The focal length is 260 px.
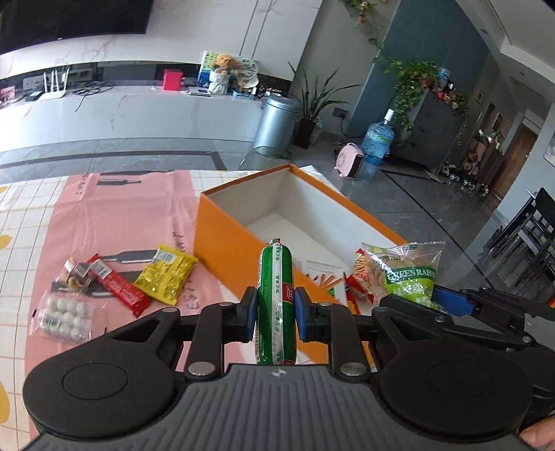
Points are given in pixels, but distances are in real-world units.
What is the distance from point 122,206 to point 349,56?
7.521ft

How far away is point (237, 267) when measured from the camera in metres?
0.33

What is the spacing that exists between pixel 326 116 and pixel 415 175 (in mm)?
1331

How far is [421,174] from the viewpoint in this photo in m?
2.86

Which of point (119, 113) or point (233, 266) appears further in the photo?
point (119, 113)

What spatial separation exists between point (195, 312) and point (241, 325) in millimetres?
241

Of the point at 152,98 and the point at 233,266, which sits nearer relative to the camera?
the point at 233,266

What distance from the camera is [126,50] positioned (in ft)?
3.85

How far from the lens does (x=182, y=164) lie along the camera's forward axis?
1362 millimetres

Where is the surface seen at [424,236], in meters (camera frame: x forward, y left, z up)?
(1.609, -1.030, -0.027)

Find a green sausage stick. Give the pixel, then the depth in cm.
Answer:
(275, 295), 14.0 cm

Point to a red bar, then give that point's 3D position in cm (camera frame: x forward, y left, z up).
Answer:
(119, 288), at (28.9, 20.9, -7.3)

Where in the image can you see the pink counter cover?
[114, 215]

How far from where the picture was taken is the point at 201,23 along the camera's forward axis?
1.26 meters

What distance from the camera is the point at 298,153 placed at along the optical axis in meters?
1.97

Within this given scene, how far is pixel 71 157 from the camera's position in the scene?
3.626 ft

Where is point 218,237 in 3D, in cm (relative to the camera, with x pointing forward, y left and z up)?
(33.1, 7.9, -0.6)

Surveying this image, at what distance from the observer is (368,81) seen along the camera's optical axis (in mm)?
2083

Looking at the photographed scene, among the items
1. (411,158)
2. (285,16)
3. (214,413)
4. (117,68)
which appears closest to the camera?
(214,413)

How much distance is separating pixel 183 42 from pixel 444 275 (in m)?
2.29

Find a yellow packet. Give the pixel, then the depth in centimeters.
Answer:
(166, 273), 33.4 centimeters
